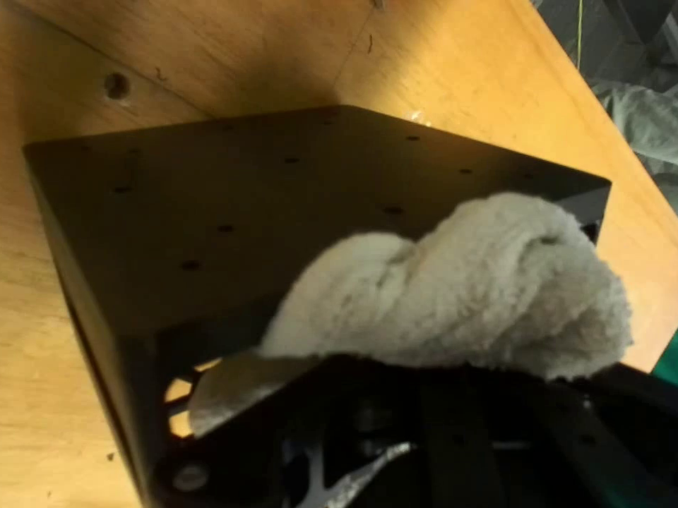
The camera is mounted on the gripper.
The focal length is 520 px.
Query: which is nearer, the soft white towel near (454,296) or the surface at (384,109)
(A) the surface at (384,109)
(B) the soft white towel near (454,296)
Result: (B) the soft white towel near (454,296)
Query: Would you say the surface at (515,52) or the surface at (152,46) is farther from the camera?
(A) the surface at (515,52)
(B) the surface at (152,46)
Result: (A) the surface at (515,52)
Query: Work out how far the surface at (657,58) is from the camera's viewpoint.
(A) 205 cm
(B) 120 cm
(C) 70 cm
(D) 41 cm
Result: (A) 205 cm
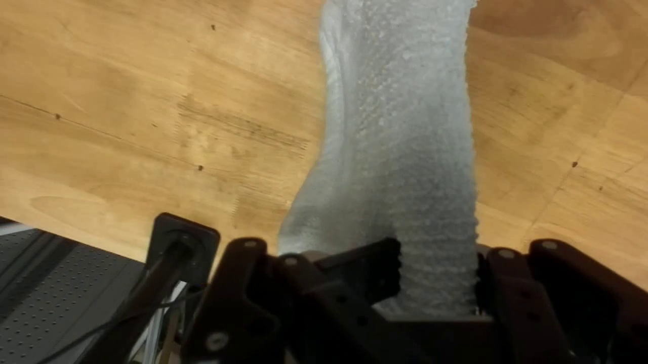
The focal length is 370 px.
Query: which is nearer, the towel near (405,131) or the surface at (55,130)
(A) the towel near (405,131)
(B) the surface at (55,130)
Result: (A) the towel near (405,131)
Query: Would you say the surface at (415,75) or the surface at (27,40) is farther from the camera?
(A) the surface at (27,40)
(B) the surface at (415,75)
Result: (A) the surface at (27,40)
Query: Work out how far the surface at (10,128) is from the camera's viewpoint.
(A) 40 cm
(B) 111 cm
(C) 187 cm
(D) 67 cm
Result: (A) 40 cm
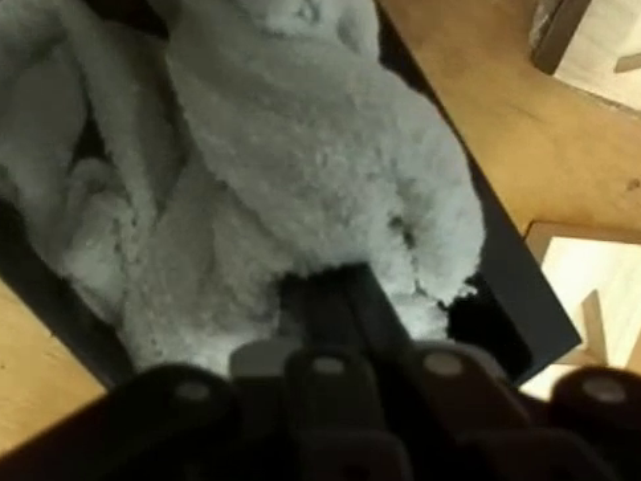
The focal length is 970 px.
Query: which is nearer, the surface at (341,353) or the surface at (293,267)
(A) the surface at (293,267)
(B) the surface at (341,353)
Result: (B) the surface at (341,353)
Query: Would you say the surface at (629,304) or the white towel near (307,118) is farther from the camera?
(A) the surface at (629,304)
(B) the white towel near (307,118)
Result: (A) the surface at (629,304)
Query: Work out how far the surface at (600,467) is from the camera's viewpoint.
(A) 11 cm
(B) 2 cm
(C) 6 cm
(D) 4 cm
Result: (A) 11 cm
